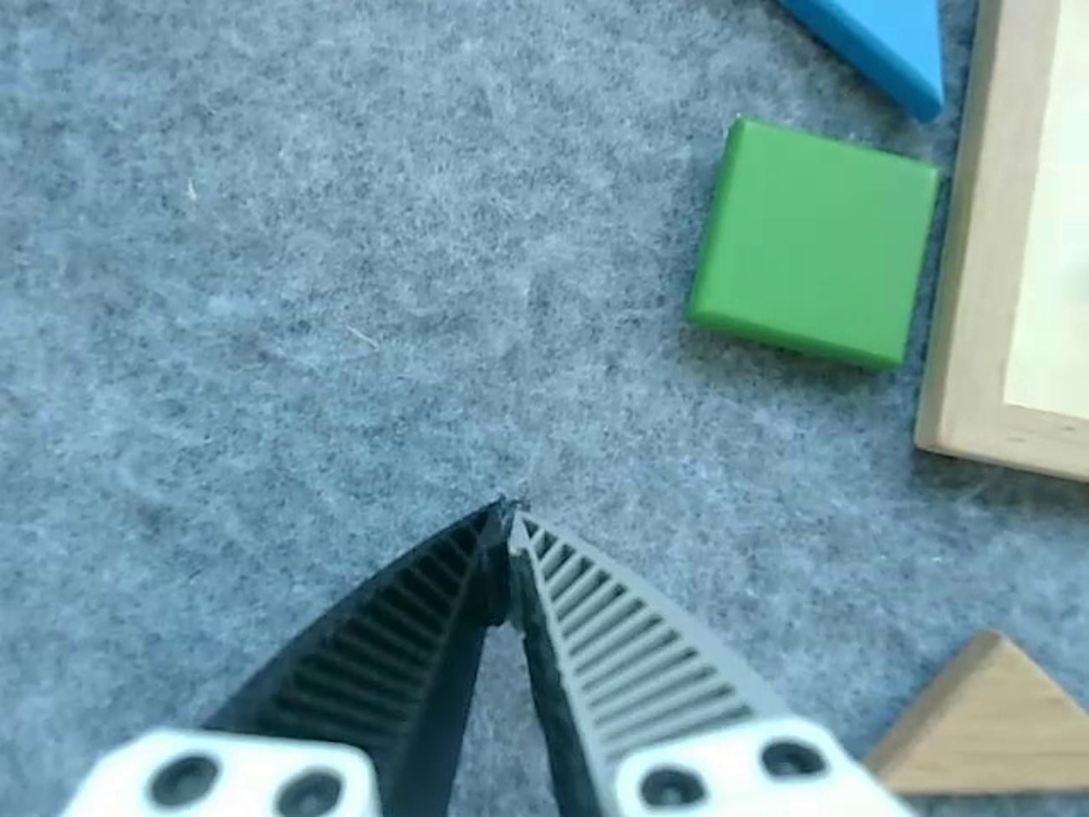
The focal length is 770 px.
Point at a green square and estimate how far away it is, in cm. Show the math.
Location: (815, 239)
Edges: (707, 219), (922, 271)
Size in pixels = √((922 − 707)² + (271 − 219)²) = 221 px
Real size ≈ 3.6 cm
Distance from the camera = focal length × real size / size in pixels = 770 × 3.6 / 221 = 12.5 cm
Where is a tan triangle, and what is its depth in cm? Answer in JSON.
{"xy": [979, 724], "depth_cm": 12.0}
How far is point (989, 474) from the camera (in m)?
0.132
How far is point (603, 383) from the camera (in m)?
0.134
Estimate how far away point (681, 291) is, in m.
0.135
